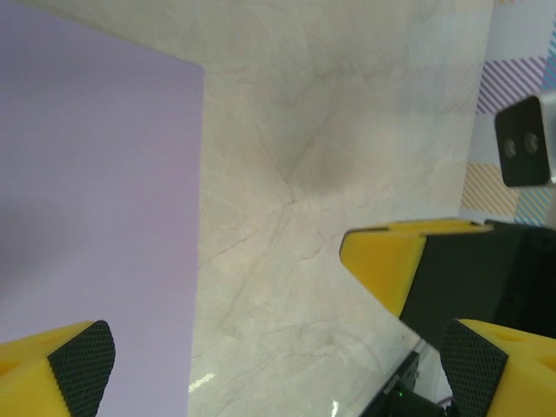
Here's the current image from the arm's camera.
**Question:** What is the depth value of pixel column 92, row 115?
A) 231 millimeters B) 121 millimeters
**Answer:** B

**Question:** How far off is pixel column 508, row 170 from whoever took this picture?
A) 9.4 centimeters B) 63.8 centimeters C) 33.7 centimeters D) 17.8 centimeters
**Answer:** D

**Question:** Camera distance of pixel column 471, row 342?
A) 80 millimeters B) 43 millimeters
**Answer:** A

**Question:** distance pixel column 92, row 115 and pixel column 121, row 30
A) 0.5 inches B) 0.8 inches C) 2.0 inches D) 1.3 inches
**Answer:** D

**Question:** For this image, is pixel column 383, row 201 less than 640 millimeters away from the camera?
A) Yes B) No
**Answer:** A

